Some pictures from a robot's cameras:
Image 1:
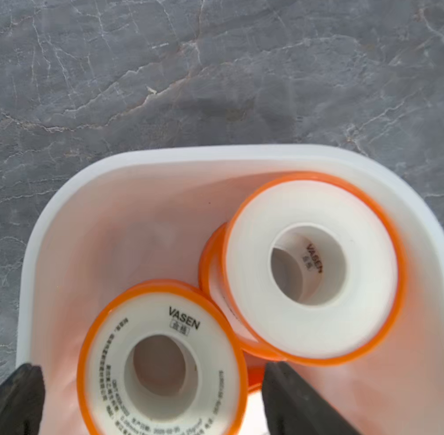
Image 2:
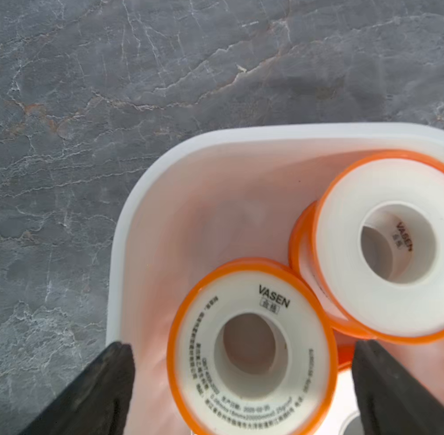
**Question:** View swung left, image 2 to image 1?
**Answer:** No

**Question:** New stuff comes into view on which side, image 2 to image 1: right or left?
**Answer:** Right

